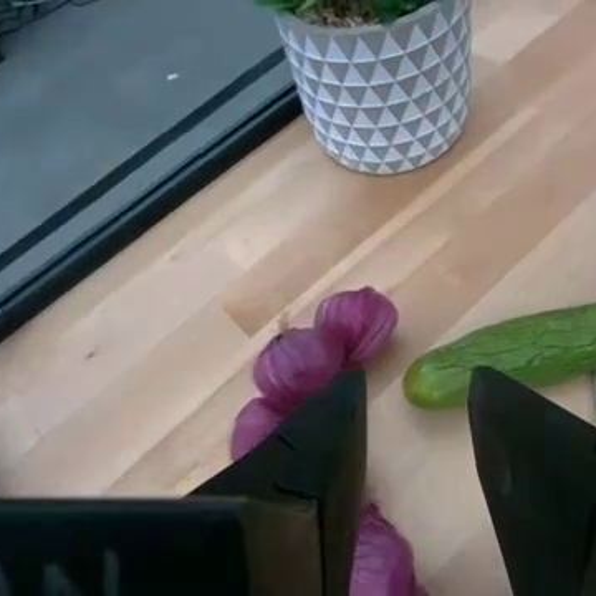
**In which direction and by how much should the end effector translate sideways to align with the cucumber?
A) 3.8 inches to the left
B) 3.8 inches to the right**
B)

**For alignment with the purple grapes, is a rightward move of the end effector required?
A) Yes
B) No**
B)

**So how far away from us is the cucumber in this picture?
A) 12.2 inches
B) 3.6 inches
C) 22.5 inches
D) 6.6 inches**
A)

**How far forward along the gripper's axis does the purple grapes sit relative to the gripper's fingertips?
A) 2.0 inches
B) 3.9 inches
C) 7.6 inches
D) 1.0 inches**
C)

